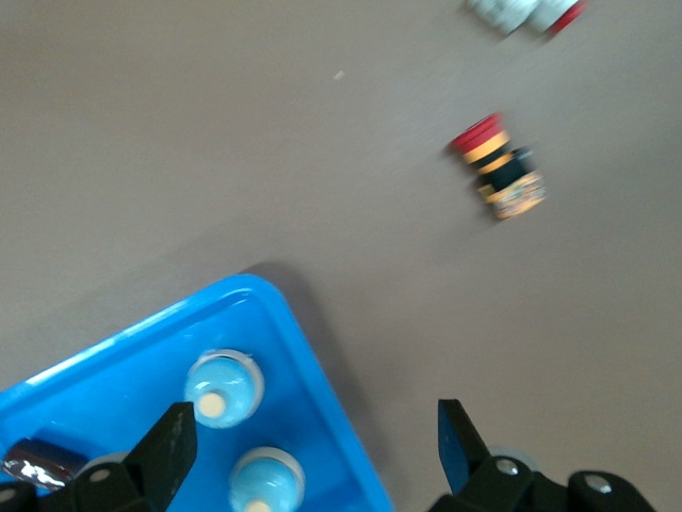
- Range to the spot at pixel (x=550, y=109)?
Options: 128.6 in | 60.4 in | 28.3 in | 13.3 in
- 13.3 in
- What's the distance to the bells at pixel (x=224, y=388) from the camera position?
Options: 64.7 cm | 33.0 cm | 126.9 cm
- 33.0 cm
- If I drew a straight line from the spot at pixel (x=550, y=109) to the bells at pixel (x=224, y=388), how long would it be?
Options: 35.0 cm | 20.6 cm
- 35.0 cm
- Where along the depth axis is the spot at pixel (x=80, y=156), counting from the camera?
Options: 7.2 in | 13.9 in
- 13.9 in
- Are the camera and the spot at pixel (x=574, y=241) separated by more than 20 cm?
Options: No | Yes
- Yes
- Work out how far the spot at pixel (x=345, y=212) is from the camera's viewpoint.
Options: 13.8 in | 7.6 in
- 13.8 in
